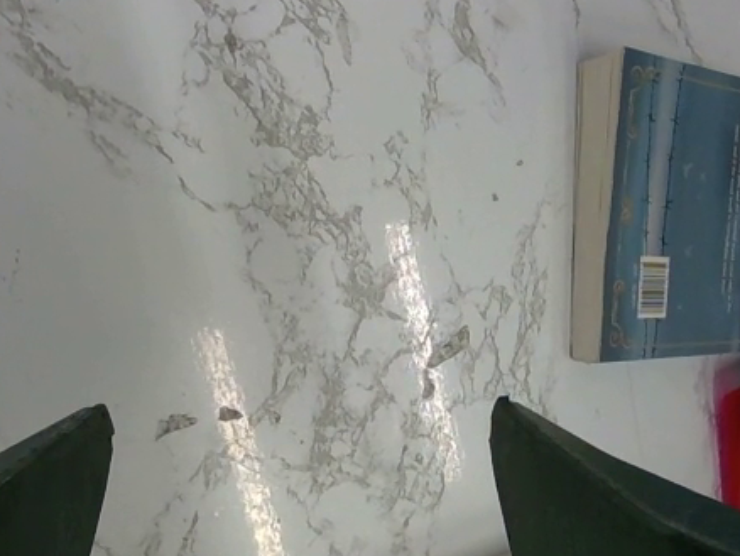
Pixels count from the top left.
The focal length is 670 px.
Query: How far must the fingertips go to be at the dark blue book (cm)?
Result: 30.0 cm
